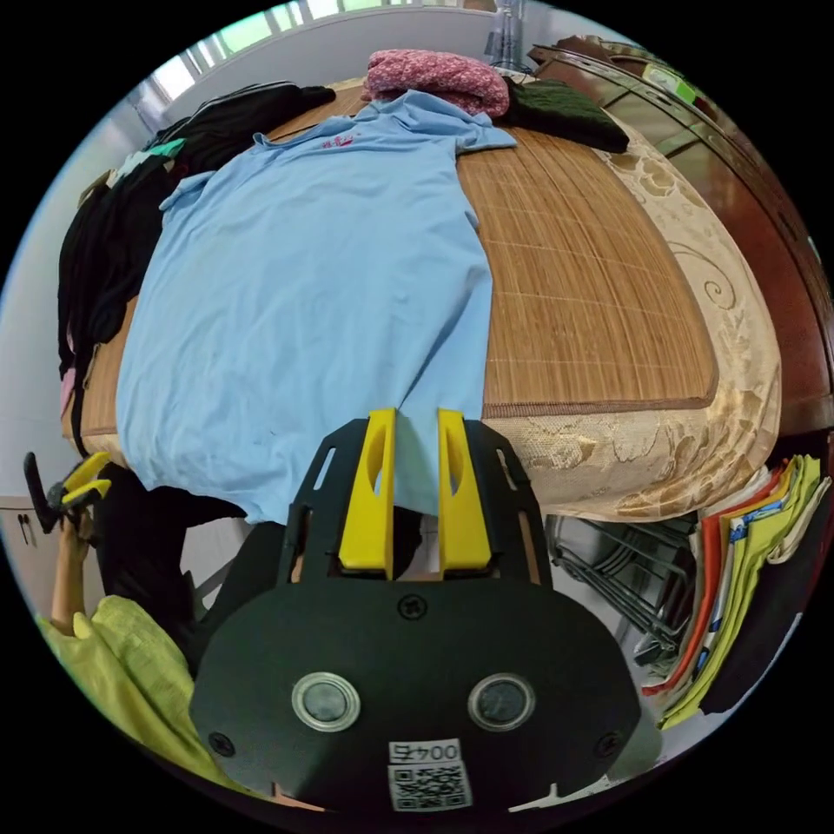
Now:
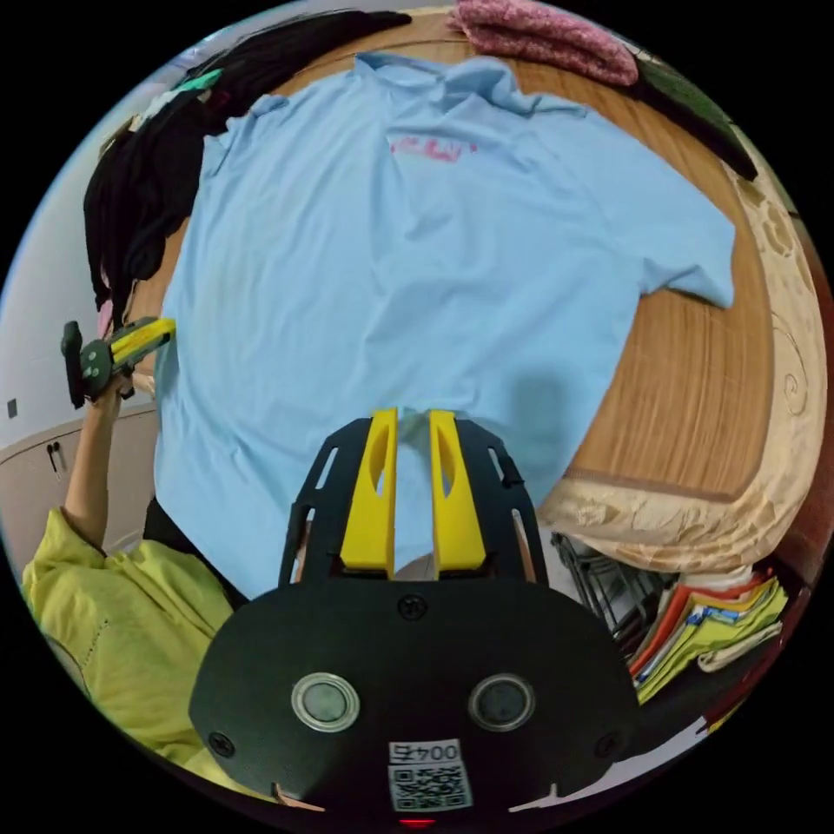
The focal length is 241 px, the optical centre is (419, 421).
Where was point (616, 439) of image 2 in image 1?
[552, 369]
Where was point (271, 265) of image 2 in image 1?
[222, 307]
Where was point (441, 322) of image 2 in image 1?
[364, 313]
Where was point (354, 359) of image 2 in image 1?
[293, 360]
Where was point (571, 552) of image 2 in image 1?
[581, 563]
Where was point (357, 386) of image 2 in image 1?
[297, 383]
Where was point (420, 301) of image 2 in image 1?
[344, 302]
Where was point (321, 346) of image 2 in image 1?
[264, 358]
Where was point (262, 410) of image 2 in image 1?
[212, 435]
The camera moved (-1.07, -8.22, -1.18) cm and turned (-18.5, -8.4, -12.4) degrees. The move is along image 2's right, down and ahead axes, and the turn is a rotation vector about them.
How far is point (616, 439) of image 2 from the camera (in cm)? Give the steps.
Match in image 1: (552, 369)
Lens distortion: too large to triangulate
Estimated depth ≈ 15.6 cm
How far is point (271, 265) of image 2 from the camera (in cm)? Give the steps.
Match in image 1: (222, 307)
Lens distortion: too large to triangulate
Estimated depth ≈ 19.2 cm
